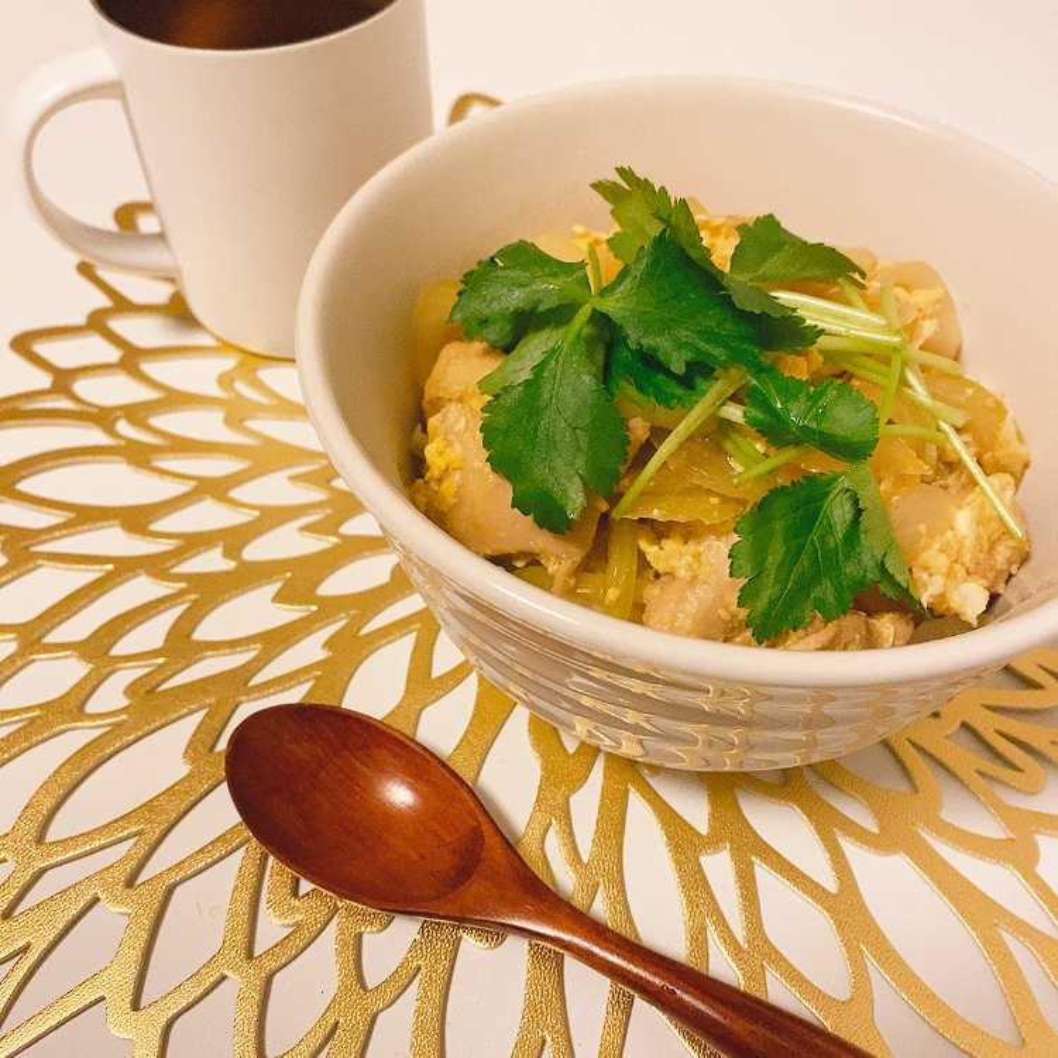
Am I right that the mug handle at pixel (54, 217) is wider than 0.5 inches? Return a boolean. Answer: true
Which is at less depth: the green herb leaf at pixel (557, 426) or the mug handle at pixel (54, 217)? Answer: green herb leaf
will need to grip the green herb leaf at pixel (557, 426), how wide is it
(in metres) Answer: 0.026
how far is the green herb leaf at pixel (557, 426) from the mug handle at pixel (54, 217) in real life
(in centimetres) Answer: 17.3
